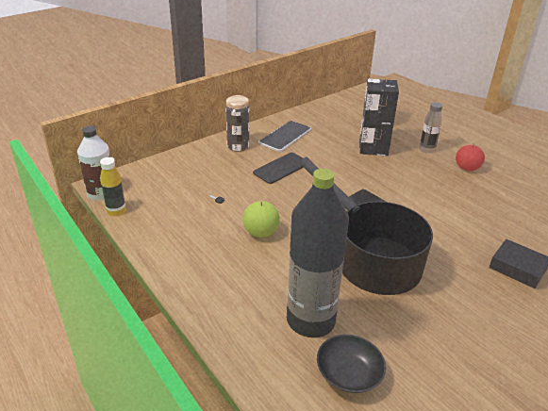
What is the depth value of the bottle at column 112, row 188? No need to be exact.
1.14 meters
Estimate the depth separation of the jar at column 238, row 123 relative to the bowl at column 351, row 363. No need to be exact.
0.47 meters
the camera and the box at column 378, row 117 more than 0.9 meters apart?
yep
